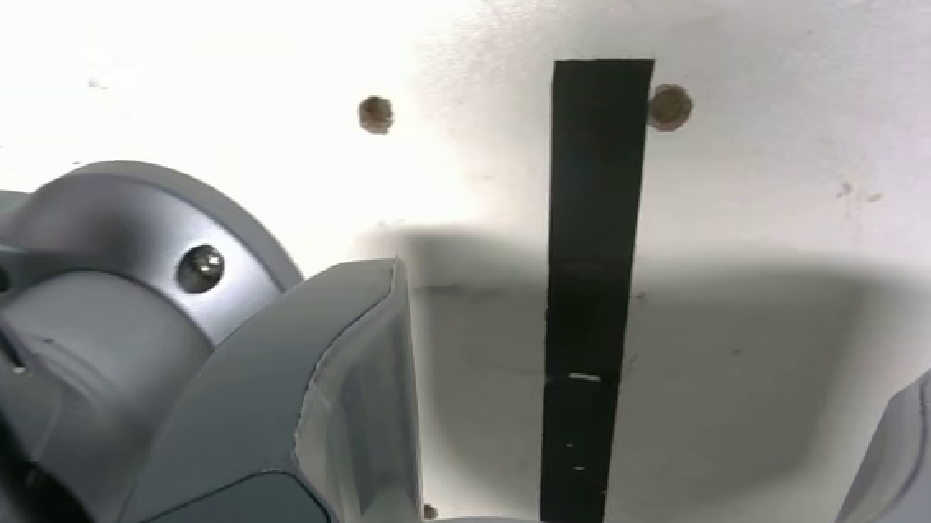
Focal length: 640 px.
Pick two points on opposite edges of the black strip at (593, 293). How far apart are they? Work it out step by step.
Actual span: about 1.9 cm
Opposite edges: (549, 289), (627, 297)
Span in the image = sqrt((627 - 549)^2 + (297 - 289)^2) = 78 px
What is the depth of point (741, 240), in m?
0.143
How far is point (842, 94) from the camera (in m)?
0.123
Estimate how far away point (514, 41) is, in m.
0.134
